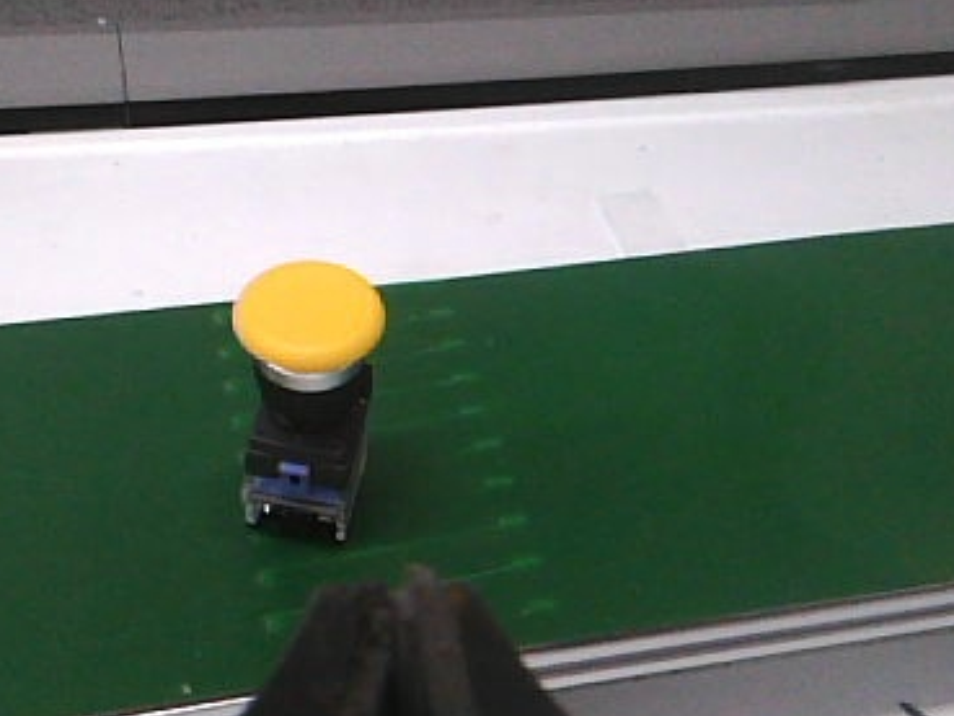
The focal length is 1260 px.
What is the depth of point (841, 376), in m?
0.417
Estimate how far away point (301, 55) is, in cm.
60.4
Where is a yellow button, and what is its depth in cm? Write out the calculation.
Location: (311, 316)
Edge pixels: (233, 317), (383, 317)
Apparent size = 383 - 233 = 150 px
Real size ≈ 3.7 cm
Distance = focal length * real size / apparent size = 1260 * 3.7 / 150 = 31.1 cm
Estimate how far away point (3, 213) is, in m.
0.559
